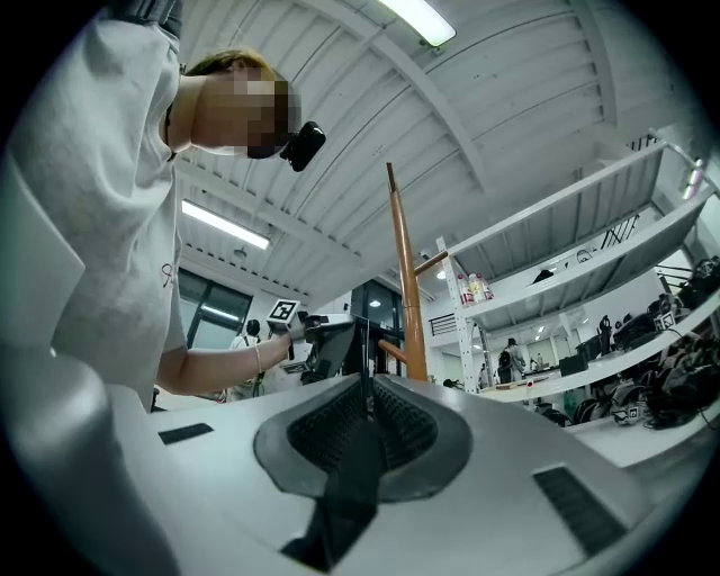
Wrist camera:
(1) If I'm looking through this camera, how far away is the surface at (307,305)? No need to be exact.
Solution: The surface at (307,305) lies at roughly 3.9 m from the camera.
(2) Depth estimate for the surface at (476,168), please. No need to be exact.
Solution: Relative to the camera, the surface at (476,168) sits at a depth of 1.2 m.
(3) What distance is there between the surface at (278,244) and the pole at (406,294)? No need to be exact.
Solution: Measured in 3D, the distance from the surface at (278,244) to the pole at (406,294) is 2.8 m.
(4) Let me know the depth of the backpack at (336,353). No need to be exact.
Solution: The camera depth at the backpack at (336,353) is 0.3 m.
